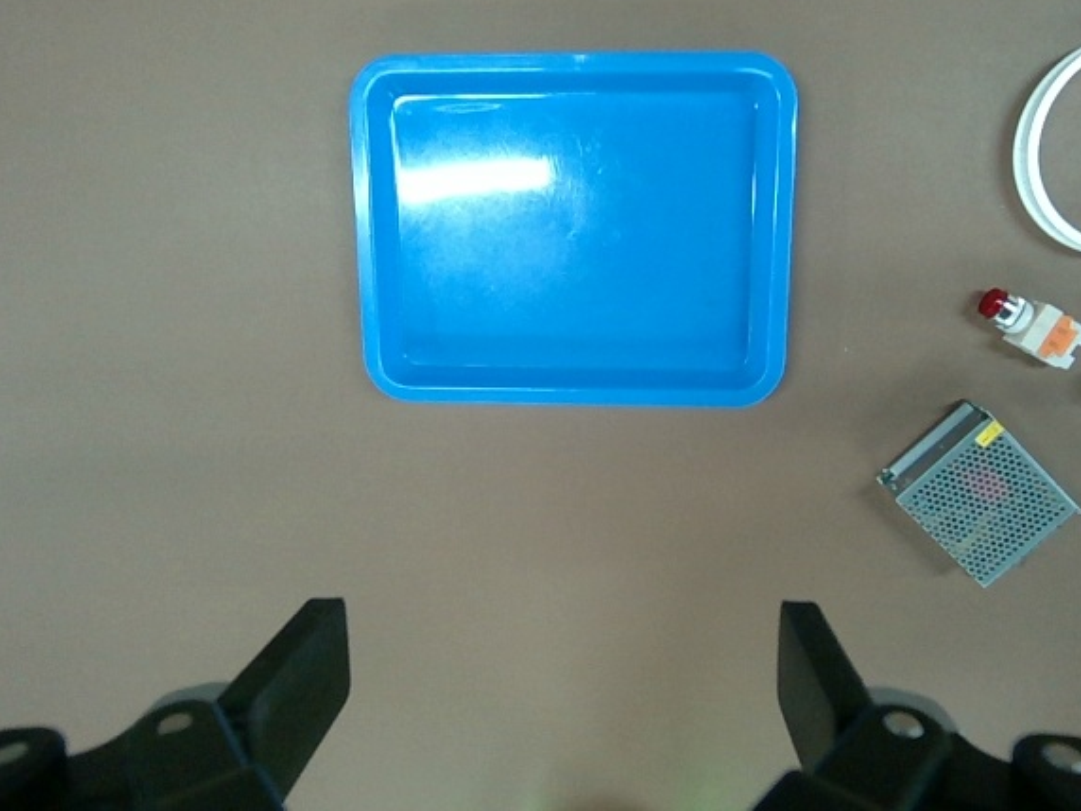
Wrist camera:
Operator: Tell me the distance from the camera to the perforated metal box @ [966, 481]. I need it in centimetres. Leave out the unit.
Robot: 58
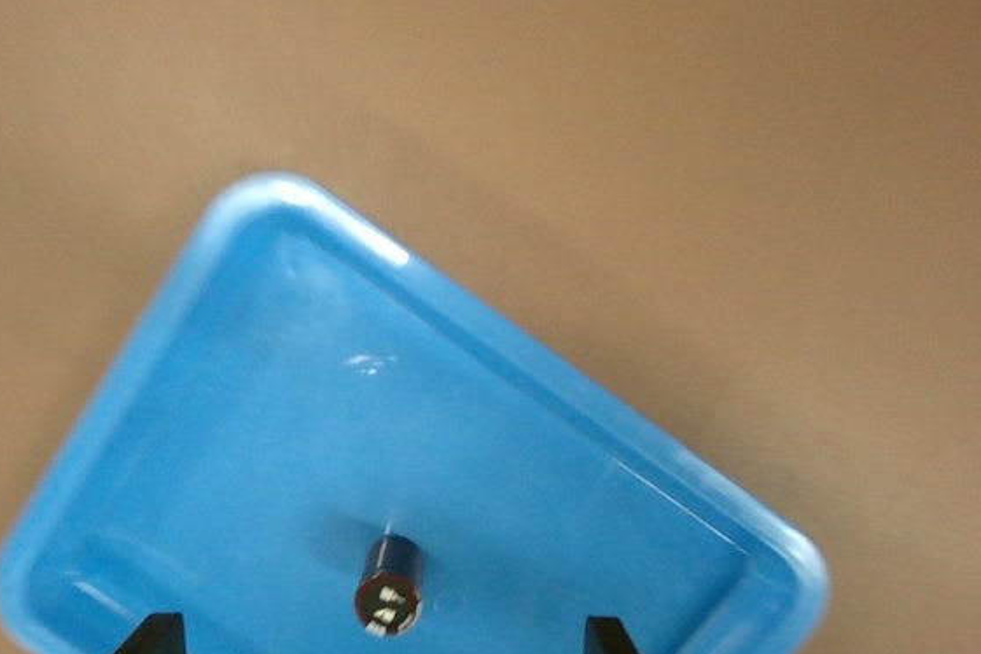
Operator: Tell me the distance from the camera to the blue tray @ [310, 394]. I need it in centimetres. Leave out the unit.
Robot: 33
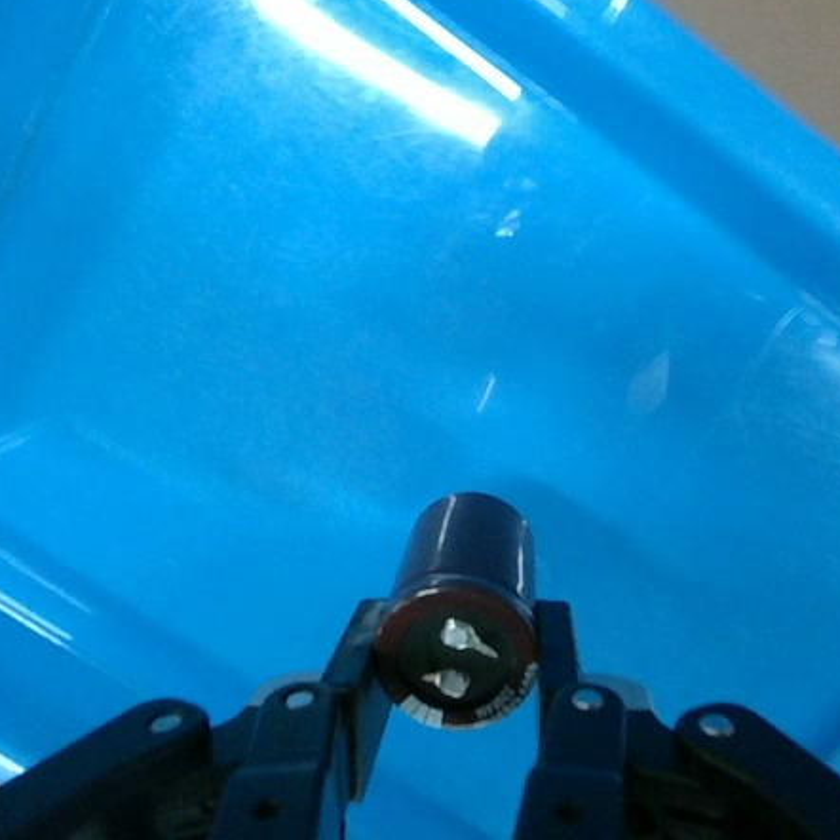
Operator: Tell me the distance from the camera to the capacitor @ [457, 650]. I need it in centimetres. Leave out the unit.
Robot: 14
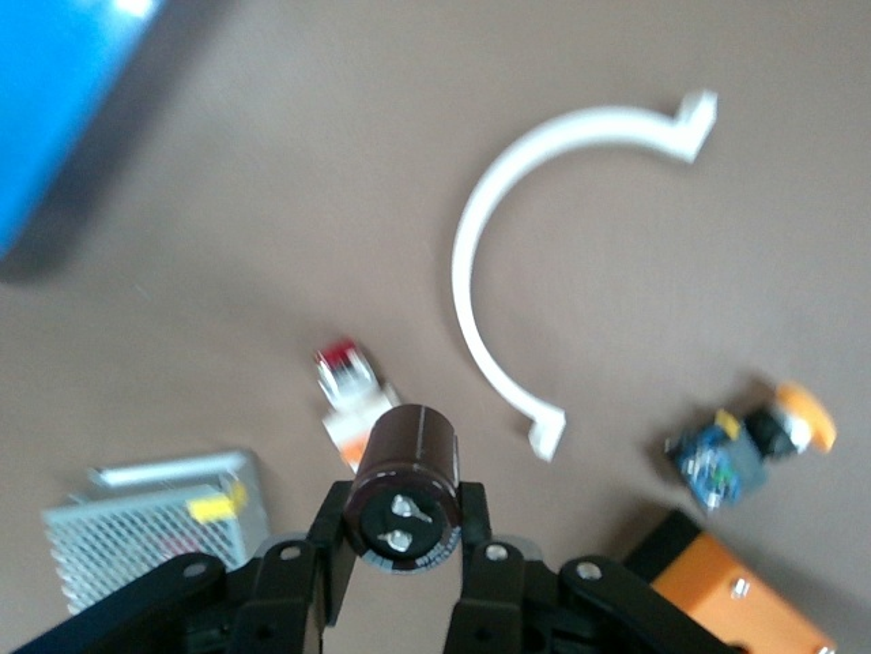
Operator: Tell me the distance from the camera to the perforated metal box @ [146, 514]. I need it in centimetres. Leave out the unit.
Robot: 27
